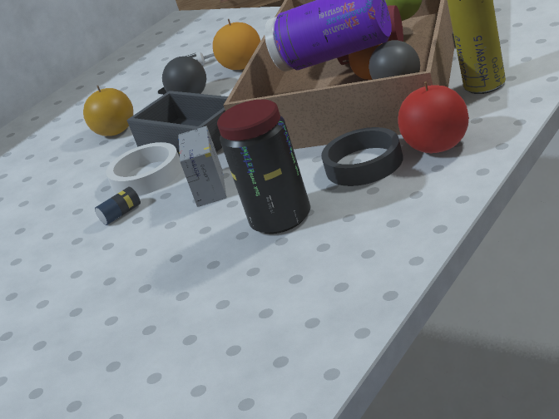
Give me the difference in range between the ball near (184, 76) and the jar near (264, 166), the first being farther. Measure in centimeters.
About 39.6 cm

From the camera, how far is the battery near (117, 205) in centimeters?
About 110.4 cm

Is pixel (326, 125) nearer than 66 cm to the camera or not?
No

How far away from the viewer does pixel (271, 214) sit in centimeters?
About 96.7 cm

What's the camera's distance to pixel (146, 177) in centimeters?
About 114.2 cm

